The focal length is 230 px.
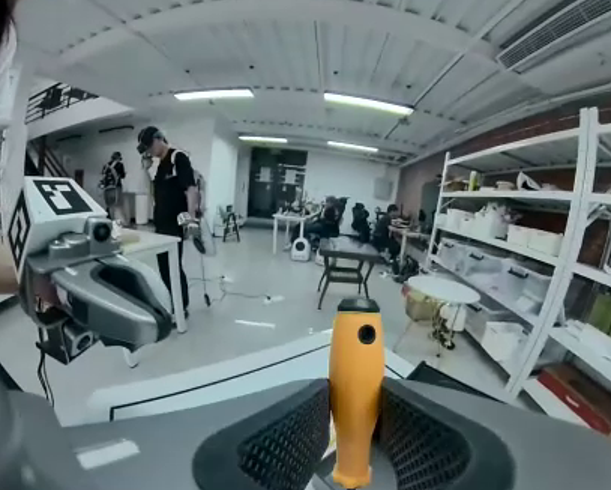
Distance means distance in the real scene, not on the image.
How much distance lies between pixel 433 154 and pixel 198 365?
530.4 cm

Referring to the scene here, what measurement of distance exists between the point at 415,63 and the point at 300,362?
3.21 metres

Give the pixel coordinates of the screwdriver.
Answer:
(355, 387)

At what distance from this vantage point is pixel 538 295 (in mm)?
987

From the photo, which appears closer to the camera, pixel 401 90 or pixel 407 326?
pixel 407 326

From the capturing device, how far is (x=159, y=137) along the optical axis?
165.9 cm

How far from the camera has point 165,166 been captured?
1728mm

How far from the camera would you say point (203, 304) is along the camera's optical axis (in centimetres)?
224.3

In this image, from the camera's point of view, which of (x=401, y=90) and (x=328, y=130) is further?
(x=328, y=130)

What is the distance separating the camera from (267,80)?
3.22 m

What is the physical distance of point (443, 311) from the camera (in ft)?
5.87

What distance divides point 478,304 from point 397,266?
1960mm

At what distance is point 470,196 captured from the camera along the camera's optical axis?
199.0 centimetres

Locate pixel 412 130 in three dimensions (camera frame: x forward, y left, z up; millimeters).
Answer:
(4230, -2148, 2504)

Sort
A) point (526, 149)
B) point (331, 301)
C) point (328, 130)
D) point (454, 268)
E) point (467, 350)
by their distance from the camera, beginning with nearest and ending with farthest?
point (526, 149) < point (467, 350) < point (454, 268) < point (331, 301) < point (328, 130)

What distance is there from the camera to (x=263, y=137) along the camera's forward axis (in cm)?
540.1

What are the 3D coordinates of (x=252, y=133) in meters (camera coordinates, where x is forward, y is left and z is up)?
(5.453, 1.355, 2.738)

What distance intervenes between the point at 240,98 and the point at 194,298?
3621 mm
